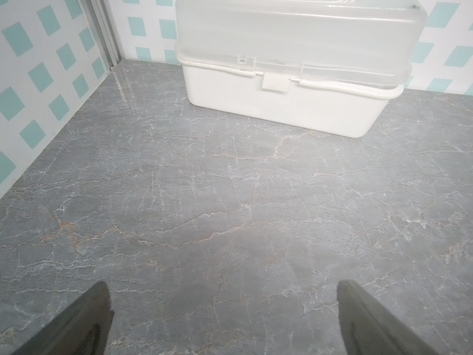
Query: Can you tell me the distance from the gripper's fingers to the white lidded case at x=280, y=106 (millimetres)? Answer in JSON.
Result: {"answer_mm": 242}
